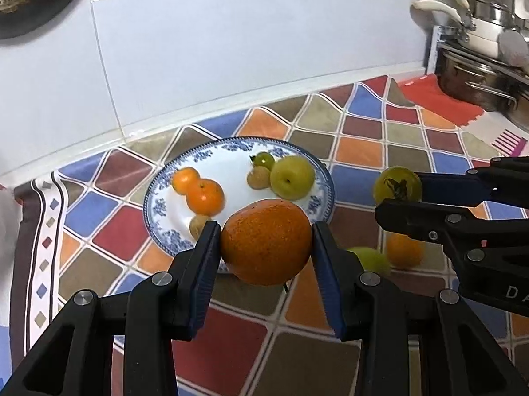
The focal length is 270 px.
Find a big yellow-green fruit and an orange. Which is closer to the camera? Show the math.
Big yellow-green fruit: pixel (397, 182), depth ≈ 13.6 cm
Orange: pixel (267, 240), depth ≈ 10.2 cm
Compare the depths: 10.2 < 13.6
Closer to the camera: orange
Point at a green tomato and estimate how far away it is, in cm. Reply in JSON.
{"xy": [262, 158], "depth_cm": 33.9}
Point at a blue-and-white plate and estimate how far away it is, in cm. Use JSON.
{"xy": [223, 160], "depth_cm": 37.1}
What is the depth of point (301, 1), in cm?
38.9
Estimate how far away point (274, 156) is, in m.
0.370
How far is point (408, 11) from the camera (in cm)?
50.9
